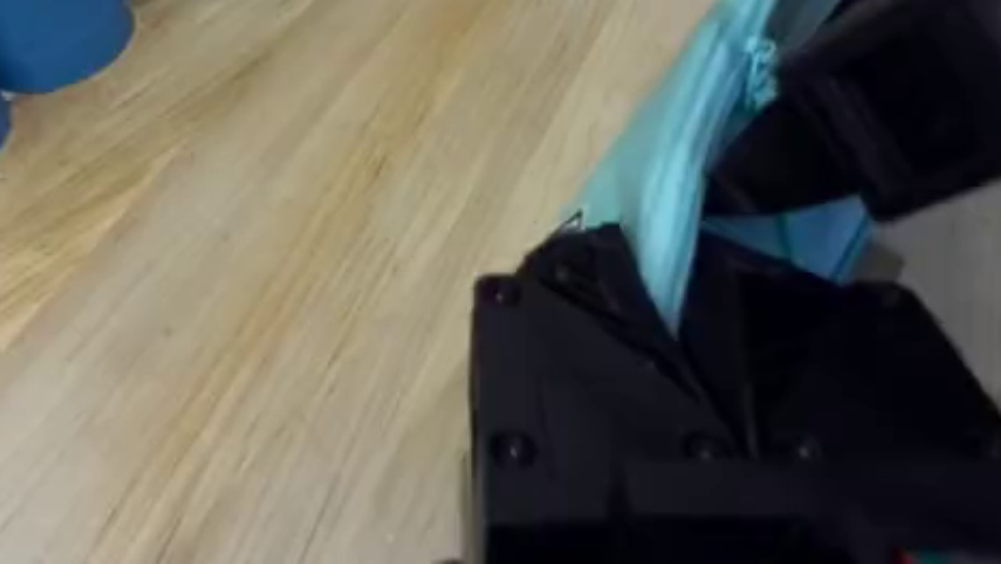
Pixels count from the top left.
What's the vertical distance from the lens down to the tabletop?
It's 245 mm up.

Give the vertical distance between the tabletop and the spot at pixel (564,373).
It's 140 mm up.

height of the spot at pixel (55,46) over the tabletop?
It's 20 mm up.

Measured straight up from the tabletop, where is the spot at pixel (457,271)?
It's 0 mm up.

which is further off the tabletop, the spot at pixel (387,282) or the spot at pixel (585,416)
The spot at pixel (585,416) is higher.

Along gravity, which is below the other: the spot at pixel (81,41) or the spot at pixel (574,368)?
It's the spot at pixel (81,41).

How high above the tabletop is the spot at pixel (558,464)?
Its height is 146 mm.

